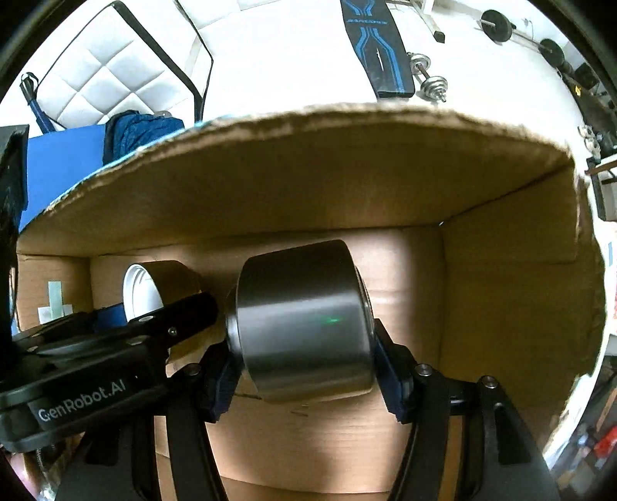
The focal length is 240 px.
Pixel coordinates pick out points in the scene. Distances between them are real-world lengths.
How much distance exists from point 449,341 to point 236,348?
0.381 ft

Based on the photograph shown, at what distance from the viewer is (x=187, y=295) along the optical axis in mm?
131

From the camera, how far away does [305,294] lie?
0.081m

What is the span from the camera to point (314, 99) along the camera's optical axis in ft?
1.393

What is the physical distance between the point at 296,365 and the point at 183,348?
0.283ft

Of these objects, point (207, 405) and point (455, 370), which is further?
point (455, 370)

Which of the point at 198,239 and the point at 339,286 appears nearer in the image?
the point at 339,286

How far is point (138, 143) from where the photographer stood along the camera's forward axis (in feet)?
1.385

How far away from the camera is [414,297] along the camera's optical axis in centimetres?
12.4

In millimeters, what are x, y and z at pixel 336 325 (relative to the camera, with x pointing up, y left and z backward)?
(-21, -10, -76)

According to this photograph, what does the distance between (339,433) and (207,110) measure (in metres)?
0.644

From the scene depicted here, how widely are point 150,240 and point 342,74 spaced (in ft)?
1.765

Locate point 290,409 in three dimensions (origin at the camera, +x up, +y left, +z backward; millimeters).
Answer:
(-102, 11, -141)

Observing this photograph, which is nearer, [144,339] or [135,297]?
[144,339]

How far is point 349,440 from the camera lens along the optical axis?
13.5cm

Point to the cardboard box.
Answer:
(308, 173)

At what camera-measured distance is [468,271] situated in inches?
3.84

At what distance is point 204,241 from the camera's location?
0.144m
